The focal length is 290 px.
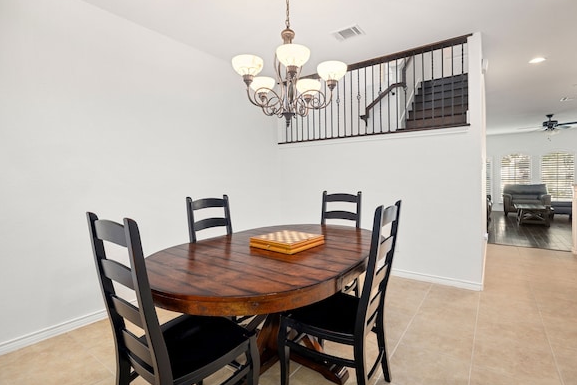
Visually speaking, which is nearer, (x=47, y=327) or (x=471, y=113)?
(x=47, y=327)

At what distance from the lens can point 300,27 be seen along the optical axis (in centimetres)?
285

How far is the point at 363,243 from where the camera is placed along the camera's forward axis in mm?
1813

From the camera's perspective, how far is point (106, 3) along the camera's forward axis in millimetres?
2477

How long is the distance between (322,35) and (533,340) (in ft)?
10.4

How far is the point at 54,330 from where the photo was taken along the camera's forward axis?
2334mm

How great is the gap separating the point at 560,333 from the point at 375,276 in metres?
1.86

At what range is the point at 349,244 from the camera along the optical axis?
1803 millimetres

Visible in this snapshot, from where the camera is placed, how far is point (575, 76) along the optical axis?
4.39 metres

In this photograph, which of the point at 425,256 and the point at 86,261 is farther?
the point at 425,256

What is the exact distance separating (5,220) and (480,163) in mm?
4132

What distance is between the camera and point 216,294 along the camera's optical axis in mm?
1127

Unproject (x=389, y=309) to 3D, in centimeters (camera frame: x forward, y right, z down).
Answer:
(261, 90, 104)

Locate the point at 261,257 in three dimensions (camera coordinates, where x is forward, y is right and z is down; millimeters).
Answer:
(1597, -145, 352)

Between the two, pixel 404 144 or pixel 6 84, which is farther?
pixel 404 144

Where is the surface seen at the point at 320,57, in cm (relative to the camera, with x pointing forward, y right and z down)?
(356, 40, -168)

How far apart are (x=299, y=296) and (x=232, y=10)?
8.34 feet

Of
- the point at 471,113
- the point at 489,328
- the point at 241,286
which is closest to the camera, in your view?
the point at 241,286

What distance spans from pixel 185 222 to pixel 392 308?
227 centimetres

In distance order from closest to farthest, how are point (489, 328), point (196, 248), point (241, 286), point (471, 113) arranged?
point (241, 286) < point (196, 248) < point (489, 328) < point (471, 113)

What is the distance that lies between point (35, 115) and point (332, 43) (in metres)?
2.81

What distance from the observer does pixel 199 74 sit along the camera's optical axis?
3.40 m

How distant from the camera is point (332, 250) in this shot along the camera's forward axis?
1686 mm
